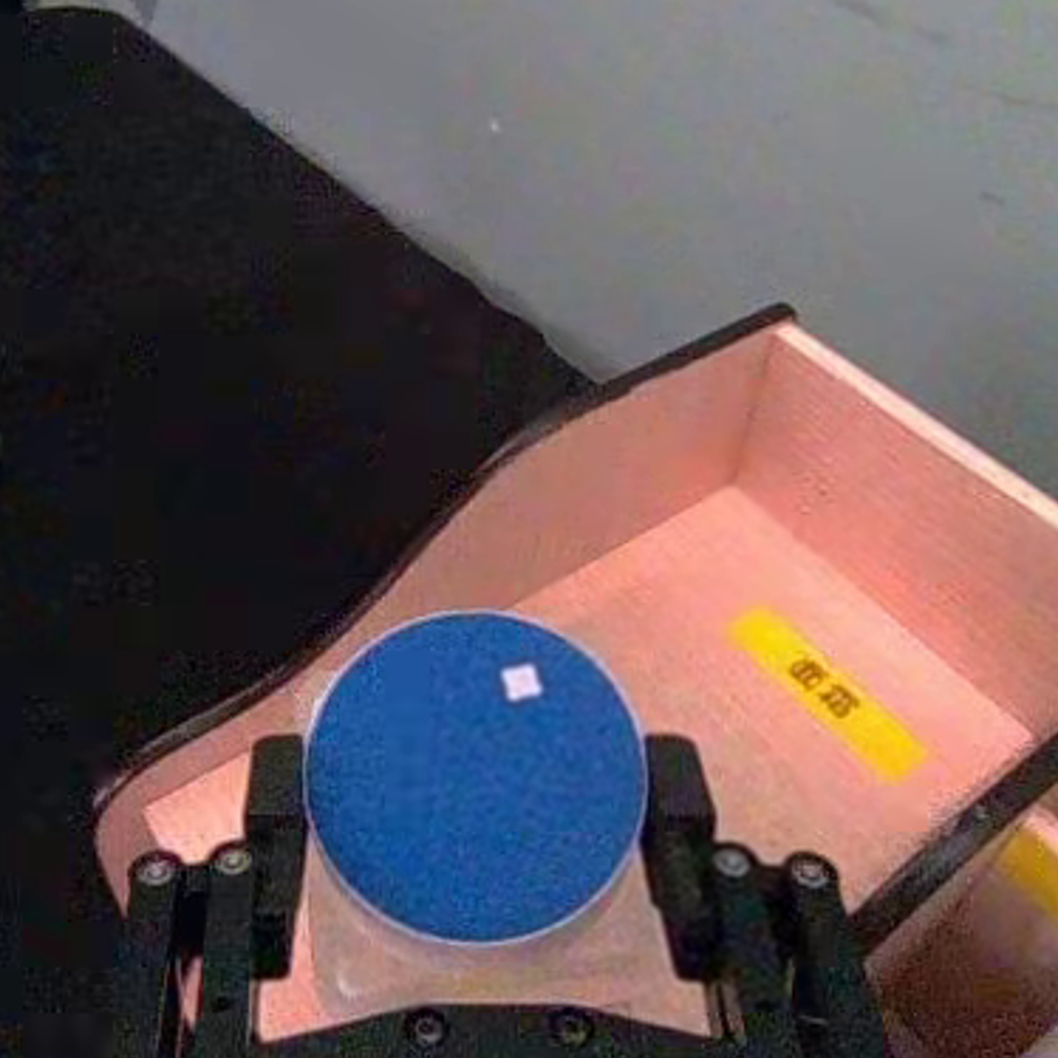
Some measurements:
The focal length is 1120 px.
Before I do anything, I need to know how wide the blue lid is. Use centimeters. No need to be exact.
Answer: 5
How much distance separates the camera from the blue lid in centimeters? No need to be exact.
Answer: 15
